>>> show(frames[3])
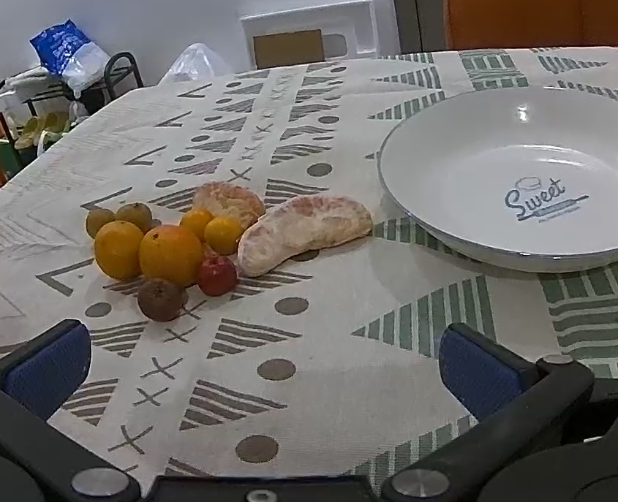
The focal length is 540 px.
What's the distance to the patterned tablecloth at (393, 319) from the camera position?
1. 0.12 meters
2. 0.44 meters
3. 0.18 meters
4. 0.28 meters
4
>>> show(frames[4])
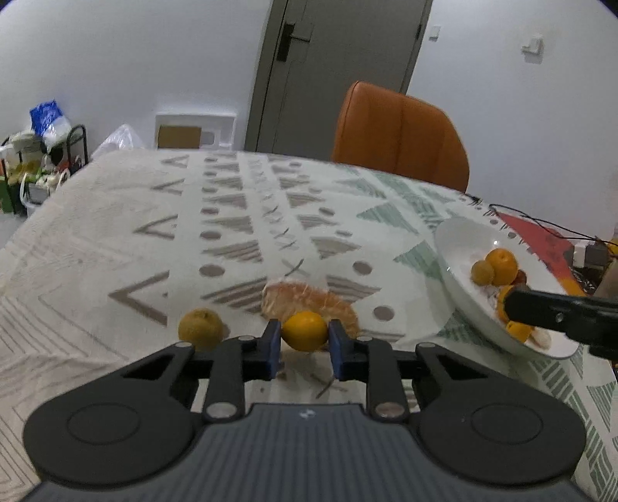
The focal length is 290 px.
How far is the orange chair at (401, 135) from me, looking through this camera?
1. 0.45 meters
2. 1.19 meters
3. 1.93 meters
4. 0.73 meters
4
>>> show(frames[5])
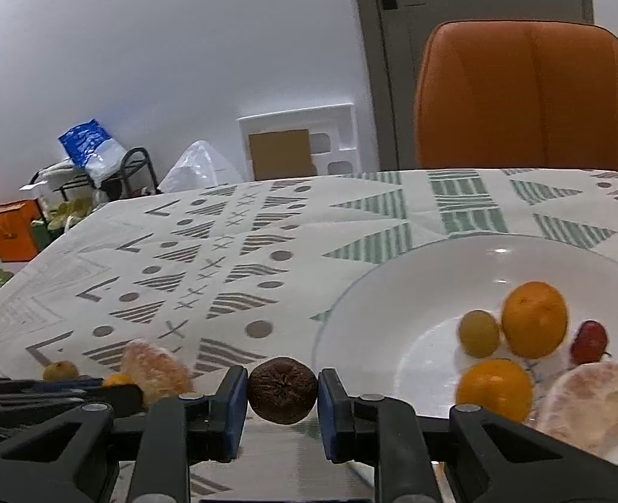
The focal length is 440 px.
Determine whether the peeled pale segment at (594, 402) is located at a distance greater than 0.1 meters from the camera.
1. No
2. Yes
2
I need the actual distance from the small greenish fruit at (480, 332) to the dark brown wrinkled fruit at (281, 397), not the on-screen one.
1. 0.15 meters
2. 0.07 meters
1
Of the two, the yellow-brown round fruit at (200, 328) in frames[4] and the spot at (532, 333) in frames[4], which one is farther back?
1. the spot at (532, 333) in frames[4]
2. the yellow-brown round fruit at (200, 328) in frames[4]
1
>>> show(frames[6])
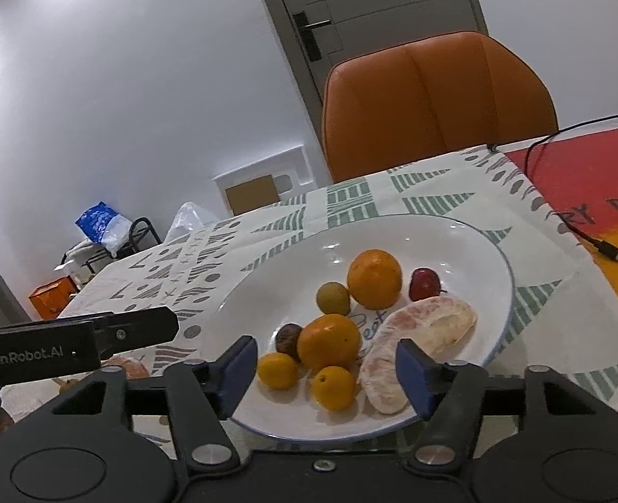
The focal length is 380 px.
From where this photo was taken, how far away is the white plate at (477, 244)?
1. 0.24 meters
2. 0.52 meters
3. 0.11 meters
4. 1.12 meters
1
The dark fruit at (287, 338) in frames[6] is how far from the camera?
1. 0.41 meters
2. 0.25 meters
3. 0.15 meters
2
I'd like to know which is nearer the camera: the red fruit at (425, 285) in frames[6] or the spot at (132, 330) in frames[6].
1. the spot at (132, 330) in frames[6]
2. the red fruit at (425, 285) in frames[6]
1
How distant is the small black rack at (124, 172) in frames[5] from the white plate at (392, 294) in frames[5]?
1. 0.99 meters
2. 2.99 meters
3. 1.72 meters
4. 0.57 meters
3
